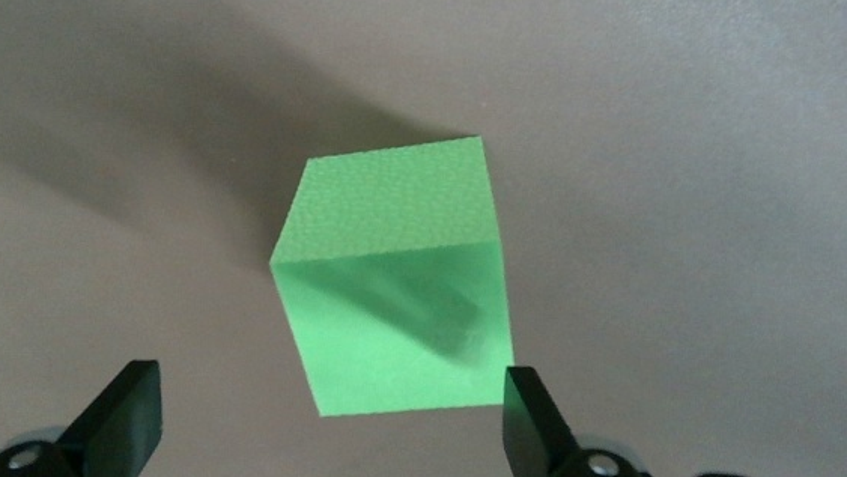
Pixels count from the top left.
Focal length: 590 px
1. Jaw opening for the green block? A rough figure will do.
About 5 cm, judging by the image.
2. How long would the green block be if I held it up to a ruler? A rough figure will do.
Around 8 cm long.
